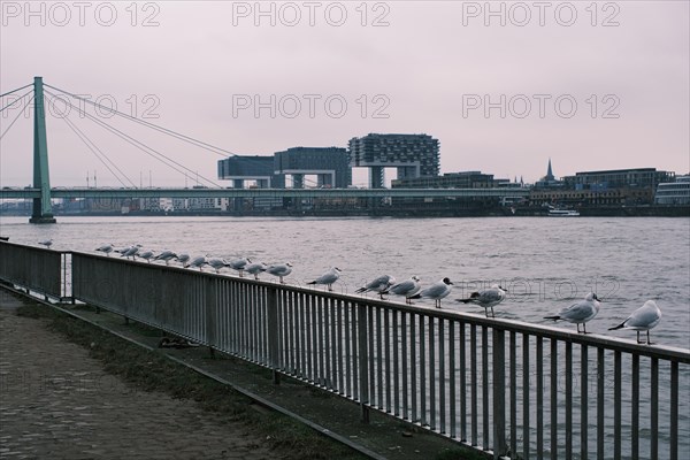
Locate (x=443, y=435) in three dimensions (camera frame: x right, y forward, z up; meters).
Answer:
(0.63, 6.06, -1.32)

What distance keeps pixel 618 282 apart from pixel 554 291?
507 cm

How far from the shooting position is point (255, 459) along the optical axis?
612 centimetres

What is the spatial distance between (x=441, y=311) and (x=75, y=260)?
11147 millimetres

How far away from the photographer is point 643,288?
3155 centimetres

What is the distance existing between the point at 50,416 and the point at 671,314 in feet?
63.9

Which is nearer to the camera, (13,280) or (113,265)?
(113,265)

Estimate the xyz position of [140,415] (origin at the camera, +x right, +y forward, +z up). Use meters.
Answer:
(-1.62, 7.48, -1.48)

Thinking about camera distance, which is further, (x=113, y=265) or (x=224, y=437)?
(x=113, y=265)

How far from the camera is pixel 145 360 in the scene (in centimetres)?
984

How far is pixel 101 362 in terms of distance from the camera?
396 inches

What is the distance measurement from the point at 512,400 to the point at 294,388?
3193mm

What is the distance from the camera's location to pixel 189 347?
35.2 ft

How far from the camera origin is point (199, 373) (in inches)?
353

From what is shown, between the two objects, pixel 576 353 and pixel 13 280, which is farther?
pixel 13 280

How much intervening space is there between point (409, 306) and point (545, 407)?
14.1ft

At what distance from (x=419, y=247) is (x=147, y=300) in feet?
160

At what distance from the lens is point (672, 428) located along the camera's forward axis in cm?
452

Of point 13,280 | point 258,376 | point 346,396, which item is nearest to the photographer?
point 346,396

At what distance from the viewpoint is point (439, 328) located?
6.14 meters

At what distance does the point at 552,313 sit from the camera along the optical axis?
22.2 m

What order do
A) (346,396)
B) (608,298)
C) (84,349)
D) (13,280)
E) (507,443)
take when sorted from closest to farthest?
(507,443) → (346,396) → (84,349) → (13,280) → (608,298)

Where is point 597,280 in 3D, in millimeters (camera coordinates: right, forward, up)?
(9516, 35438, -1886)
